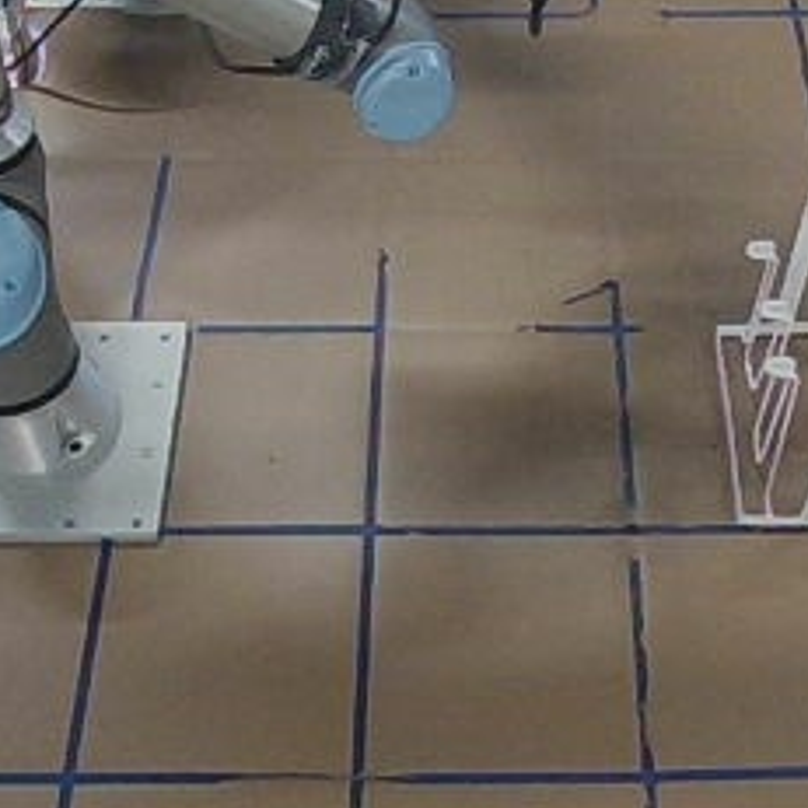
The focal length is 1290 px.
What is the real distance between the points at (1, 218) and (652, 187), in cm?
68.3
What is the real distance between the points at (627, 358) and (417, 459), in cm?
23.7
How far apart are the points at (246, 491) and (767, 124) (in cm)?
72.9
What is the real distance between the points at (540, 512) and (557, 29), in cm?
68.5
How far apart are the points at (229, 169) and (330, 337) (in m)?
0.268
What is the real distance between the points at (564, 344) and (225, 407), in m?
0.341
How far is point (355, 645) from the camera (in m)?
1.122
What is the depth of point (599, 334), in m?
1.297
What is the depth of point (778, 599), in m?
1.143
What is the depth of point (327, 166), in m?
1.416
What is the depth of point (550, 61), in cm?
149.9
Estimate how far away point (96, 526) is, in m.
1.180
